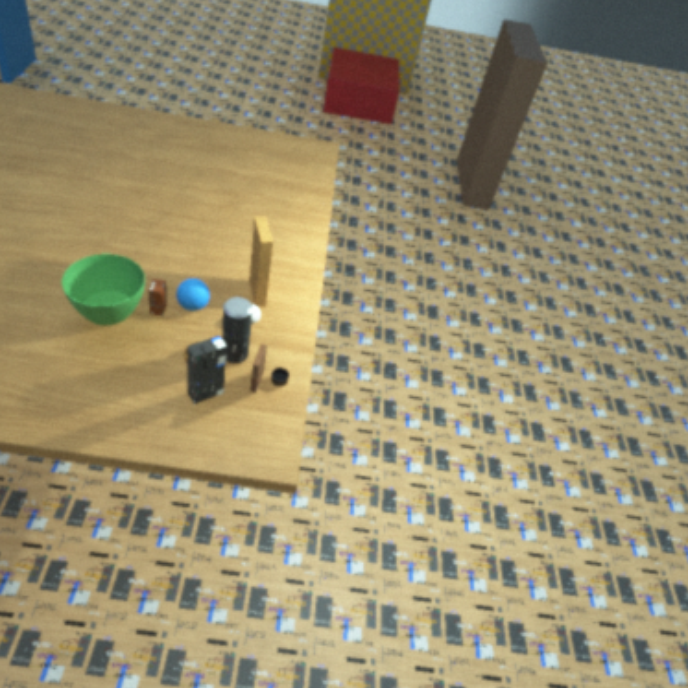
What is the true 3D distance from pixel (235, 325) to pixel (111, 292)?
32cm
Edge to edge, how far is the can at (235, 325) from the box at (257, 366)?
3cm
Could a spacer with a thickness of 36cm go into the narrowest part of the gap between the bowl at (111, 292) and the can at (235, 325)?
no
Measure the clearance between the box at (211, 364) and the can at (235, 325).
5cm
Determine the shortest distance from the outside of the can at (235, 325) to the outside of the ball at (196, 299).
10cm
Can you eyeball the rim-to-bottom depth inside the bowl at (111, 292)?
7cm
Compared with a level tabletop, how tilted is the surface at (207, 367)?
90°
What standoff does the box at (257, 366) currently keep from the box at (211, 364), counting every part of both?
5cm
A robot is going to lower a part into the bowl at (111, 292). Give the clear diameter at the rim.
15cm
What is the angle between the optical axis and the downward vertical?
44°
